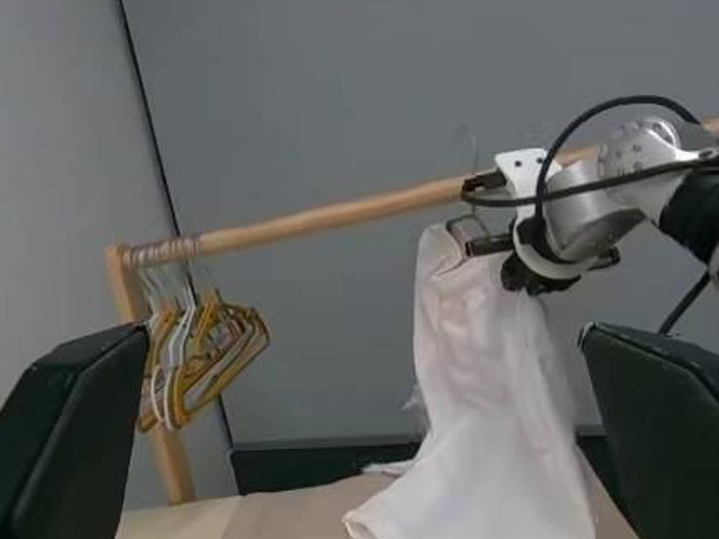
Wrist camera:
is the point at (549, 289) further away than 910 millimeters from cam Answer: no
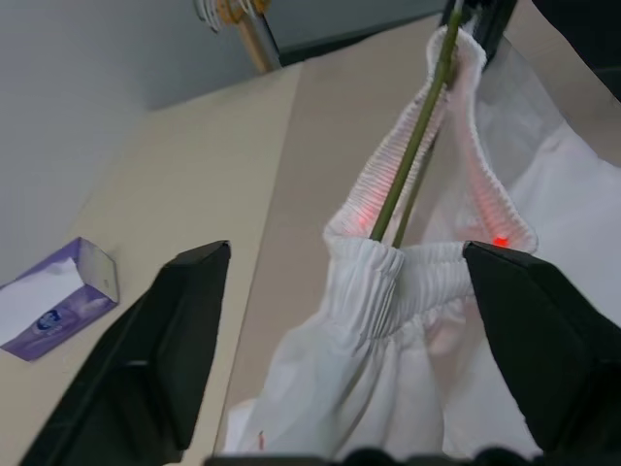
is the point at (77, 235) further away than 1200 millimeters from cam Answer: no
